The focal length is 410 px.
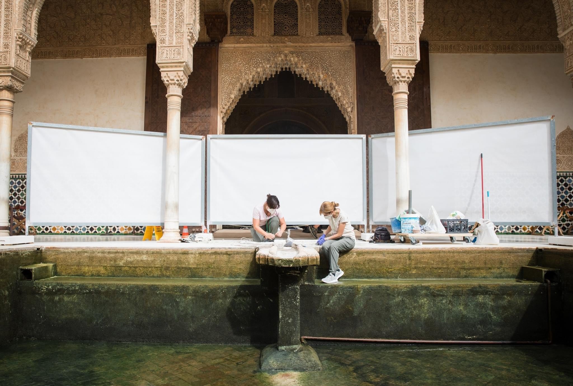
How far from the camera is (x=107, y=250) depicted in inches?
162

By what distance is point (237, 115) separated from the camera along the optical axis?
12.3m

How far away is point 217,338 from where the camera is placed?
374 centimetres

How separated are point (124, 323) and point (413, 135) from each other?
438 centimetres

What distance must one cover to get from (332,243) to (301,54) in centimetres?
582

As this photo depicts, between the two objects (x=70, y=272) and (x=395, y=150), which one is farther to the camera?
(x=395, y=150)

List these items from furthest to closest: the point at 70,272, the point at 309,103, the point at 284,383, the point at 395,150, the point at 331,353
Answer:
the point at 309,103 > the point at 395,150 > the point at 70,272 > the point at 331,353 > the point at 284,383

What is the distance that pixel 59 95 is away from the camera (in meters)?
9.08

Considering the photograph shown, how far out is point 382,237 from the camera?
5.22 m

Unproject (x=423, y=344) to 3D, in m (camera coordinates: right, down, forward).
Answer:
(1.24, 1.37, 3.66)

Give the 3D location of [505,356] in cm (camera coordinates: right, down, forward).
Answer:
(182, 136, 338)

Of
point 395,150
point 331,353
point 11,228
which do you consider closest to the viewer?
point 331,353

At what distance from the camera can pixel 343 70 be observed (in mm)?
8594

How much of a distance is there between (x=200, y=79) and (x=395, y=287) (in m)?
6.59

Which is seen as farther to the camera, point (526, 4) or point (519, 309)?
point (526, 4)

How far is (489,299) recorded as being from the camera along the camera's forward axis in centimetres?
370

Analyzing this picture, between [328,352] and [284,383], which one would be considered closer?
[284,383]

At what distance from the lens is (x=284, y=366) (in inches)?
122

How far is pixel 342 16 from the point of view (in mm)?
8742

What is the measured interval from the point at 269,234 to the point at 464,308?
2304 millimetres

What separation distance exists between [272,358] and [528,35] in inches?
364

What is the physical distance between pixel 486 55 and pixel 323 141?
5.47m

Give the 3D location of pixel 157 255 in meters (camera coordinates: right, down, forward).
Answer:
(-1.30, 0.63, 4.06)
